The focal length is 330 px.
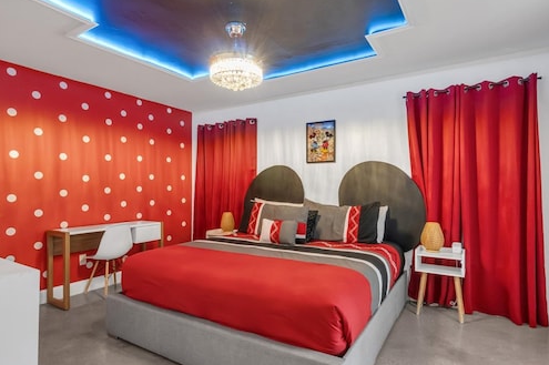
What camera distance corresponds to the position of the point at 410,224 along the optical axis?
11.2 feet

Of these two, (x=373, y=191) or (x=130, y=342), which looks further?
(x=373, y=191)

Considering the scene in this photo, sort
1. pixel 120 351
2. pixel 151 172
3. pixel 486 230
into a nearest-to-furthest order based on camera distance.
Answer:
1. pixel 120 351
2. pixel 486 230
3. pixel 151 172

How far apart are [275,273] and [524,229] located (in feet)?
7.58

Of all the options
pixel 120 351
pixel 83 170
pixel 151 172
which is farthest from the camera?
pixel 151 172

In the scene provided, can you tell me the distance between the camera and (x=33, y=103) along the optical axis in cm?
326

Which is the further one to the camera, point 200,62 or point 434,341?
point 200,62

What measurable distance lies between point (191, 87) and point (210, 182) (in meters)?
1.47

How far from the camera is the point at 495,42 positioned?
2697 millimetres

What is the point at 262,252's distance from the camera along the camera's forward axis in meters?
2.72

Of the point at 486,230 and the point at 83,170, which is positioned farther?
the point at 83,170

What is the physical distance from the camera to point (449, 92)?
3.18m

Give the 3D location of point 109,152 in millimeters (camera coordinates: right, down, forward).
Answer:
(-1932, -349, 3889)

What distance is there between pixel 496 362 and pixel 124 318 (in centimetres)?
261

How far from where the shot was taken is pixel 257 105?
4510 mm

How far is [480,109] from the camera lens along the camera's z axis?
306cm

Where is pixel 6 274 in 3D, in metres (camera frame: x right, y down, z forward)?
(-0.62, 0.21, 0.76)

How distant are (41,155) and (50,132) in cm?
25

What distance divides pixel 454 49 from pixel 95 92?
3.67 m

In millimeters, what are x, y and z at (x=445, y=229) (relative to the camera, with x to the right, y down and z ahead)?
(1641, 449, 3185)

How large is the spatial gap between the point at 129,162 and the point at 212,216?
4.31 ft

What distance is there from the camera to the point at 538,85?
9.52 ft

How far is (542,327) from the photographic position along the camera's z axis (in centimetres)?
276
